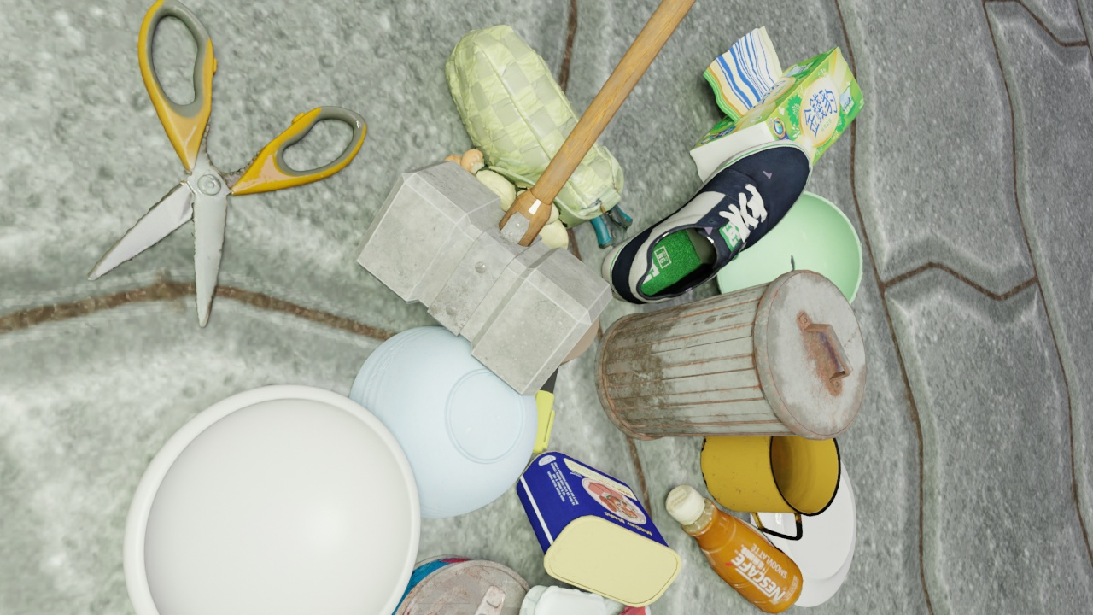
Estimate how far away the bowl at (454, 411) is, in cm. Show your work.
Endpoints: (402, 331), (502, 495)
True span ≈ 14.2 cm
Span in the image = √((502 − 402)² + (495 − 331)²) = 192 px
Focal length ≈ 780 px
Distance = focal length × true span ÷ span in the image = 780 × 14.2 ÷ 192 = 57.7 cm
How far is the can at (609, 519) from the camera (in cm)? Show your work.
Endpoints: (516, 491), (681, 568)
True span ≈ 14.4 cm
Span in the image = √((681 − 516)² + (568 − 491)²) = 182 px
Distance = focal length × true span ÷ span in the image = 780 × 14.4 ÷ 182 = 61.7 cm
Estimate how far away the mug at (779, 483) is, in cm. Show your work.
Endpoints: (702, 475), (841, 475)
True span ≈ 13.5 cm
Span in the image = 841 − 702 = 139 px
Distance = focal length × true span ÷ span in the image = 780 × 13.5 ÷ 139 = 75.8 cm
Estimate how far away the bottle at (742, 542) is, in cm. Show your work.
Endpoints: (668, 493), (796, 600)
True span ≈ 15.8 cm
Span in the image = √((796 − 668)² + (600 − 493)²) = 167 px
Distance = focal length × true span ÷ span in the image = 780 × 15.8 ÷ 167 = 73.8 cm
